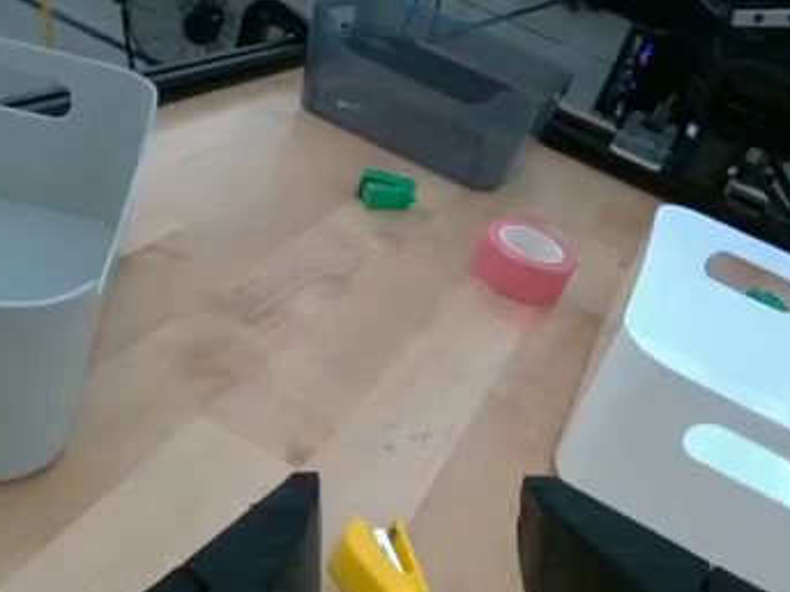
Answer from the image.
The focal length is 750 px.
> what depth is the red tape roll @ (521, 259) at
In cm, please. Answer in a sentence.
Looking through the camera, the red tape roll @ (521, 259) is about 44.7 centimetres away.
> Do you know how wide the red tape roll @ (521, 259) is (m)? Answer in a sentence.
For the red tape roll @ (521, 259), the width is 0.059 metres.
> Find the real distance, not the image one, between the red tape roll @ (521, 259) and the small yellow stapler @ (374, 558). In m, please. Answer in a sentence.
The distance from the red tape roll @ (521, 259) to the small yellow stapler @ (374, 558) is 0.254 metres.
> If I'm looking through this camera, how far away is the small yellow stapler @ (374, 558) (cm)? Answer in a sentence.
The small yellow stapler @ (374, 558) lies at roughly 25.0 centimetres from the camera.
